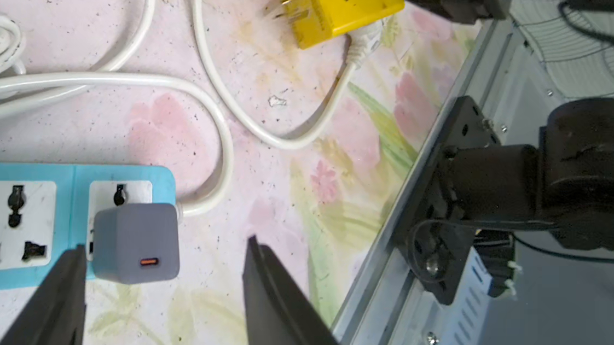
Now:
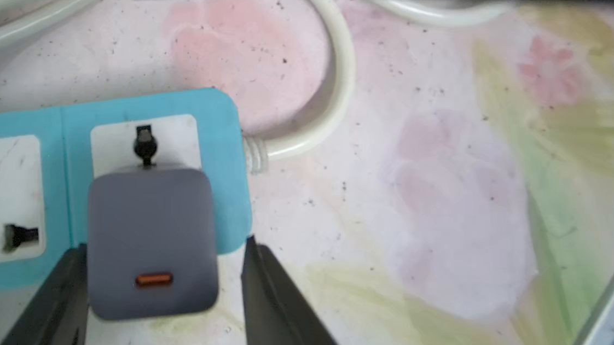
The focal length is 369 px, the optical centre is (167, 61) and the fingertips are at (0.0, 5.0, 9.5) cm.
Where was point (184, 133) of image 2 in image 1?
[144, 193]
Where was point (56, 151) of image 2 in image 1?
[66, 194]
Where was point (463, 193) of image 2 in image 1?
[279, 249]
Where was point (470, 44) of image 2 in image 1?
[290, 160]
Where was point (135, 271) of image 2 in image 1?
[140, 256]
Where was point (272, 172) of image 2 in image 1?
[181, 225]
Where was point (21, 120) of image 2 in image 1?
[46, 170]
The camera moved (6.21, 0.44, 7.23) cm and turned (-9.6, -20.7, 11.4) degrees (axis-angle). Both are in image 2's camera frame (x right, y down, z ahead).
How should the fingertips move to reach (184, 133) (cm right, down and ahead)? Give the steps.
Same point in image 1: (144, 193)
Lens distortion: small
With the camera's turn undone = (144, 193) rotated by (9.6, 20.7, -11.4) degrees = (299, 120)
Shift in x = 299 - 184 = 115 px
Pixels from centre = 299 - 167 = 132 px
Depth = (focal length · move right - pixels from centre · move ahead) / shift = (369 · 6.21 - 132 · 7.23) / 115 = (2291.49 - 954.36) / 115 = 1337.13 / 115 = 11.6 cm
Right of the camera = (x - centre x) · depth / focal length = (184 - 167) · 11.6 / 369 = 0.5 cm
Down from the camera = (y - centre y) · depth / focal length = (133 - 61) · 11.6 / 369 = 2.3 cm
Offset = (right, down, depth) - fingertips = (0.5, 2.3, 11.6) - (0.0, 5.0, 9.5) = (0.5, -2.7, 2.1) cm
Would the fingertips close on that exact spot? no
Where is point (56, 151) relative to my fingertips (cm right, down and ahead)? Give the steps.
Same point in image 1: (66, 194)
Lens distortion: small
With the camera's turn undone = (66, 194) rotated by (9.6, 20.7, -11.4) degrees = (223, 129)
Shift in x = 223 - 56 = 167 px
Pixels from centre = 223 - 167 = 56 px
Depth = (focal length · move right - pixels from centre · move ahead) / shift = (369 · 6.21 - 56 · 7.23) / 167 = (2291.49 - 404.88) / 167 = 1886.61 / 167 = 11.3 cm
Right of the camera ≈ -3.4 cm
Down from the camera ≈ 2.6 cm
Offset = (right, down, depth) - fingertips = (-3.4, 2.6, 11.3) - (0.0, 5.0, 9.5) = (-3.4, -2.4, 1.8) cm
Would the fingertips close on that exact spot? no
